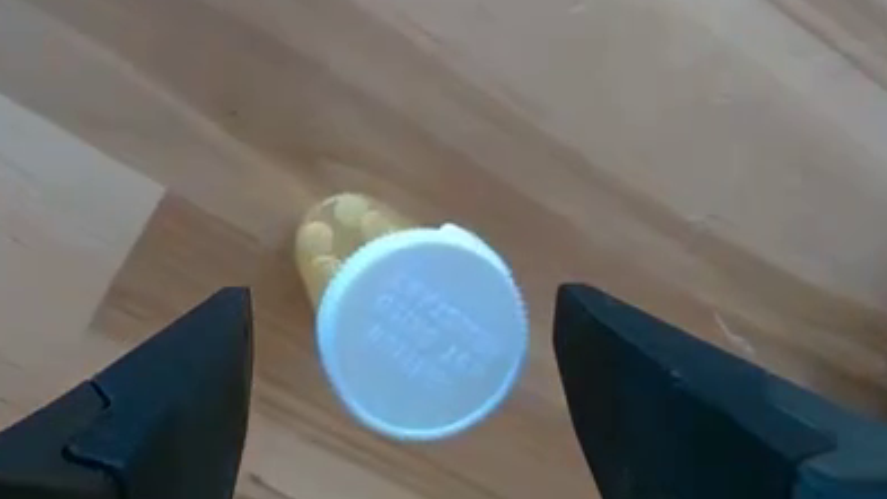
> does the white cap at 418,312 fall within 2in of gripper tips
Yes.
